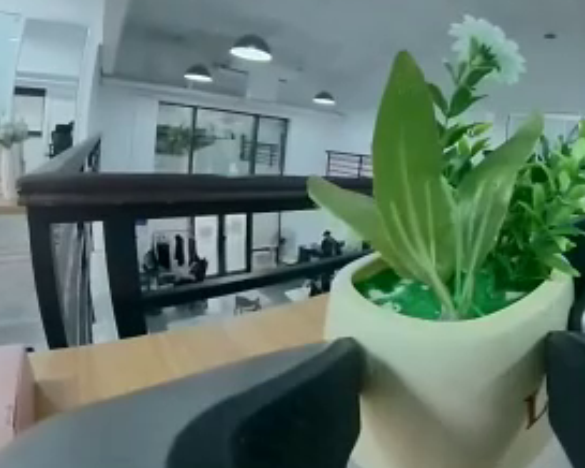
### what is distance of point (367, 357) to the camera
0.3 feet

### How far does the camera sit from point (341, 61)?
21.5 feet

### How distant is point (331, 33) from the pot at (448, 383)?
22.3 feet

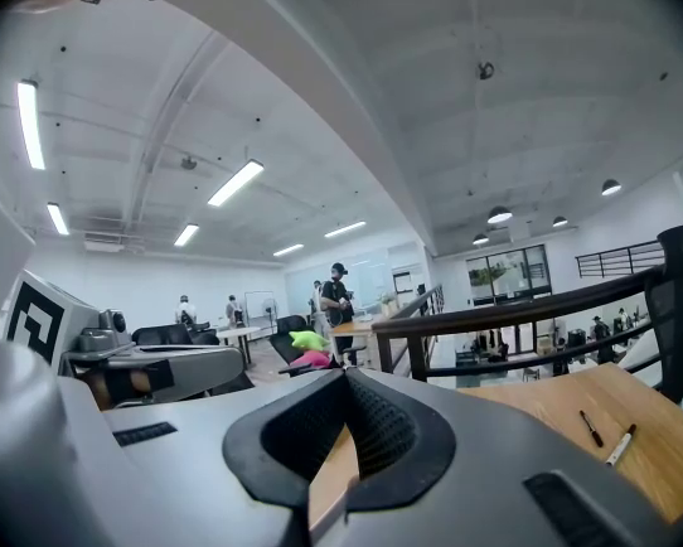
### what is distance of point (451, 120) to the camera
7.5 feet

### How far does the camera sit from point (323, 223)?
19.6 feet

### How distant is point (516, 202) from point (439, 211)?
9.2 feet

